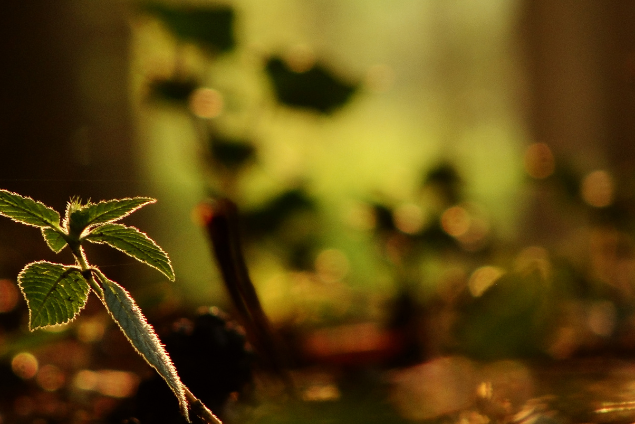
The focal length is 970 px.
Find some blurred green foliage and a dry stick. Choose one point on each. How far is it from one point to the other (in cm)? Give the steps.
Blurred green foliage: at (308, 87), depth: about 48.2 cm
Dry stick: at (241, 282), depth: about 28.3 cm
Gap in the image plane: about 9.7 cm
Depth gap = 48.2 - 28.3 = 19.9 cm
Straight-line distance = sqrt(gap in the image plane^2 + depth gap^2) = sqrt(9.7^2 + 19.9^2) = 22.1 cm
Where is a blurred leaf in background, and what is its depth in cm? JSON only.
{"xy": [197, 24], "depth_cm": 47.0}
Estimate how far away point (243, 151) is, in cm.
52.5
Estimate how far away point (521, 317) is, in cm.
22.3
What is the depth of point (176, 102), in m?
0.480
